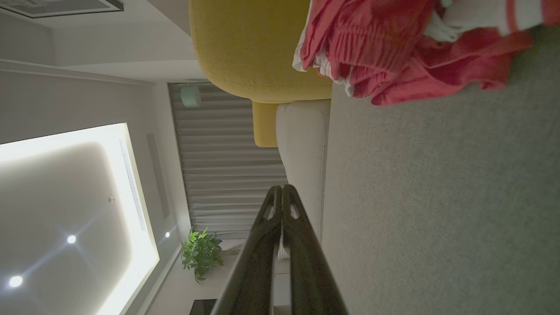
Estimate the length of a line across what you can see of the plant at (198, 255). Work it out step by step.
Actual size ≈ 60.4 cm
Opposite edges: (182, 256), (219, 254)
Apparent size = √((219 - 182)² + (256 - 254)²) = 37 px
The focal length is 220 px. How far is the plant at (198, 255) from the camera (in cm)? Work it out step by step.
Distance from the camera = focal length · actual size / apparent size = 220 · 60.4 / 37 = 359.1 cm
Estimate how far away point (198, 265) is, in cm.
354.3
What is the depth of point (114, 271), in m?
2.712
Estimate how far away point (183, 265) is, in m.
3.649
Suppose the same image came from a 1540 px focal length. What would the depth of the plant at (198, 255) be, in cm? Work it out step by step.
Distance from the camera = focal length · actual size / apparent size = 1540 · 60.4 / 37 = 2513.9 cm
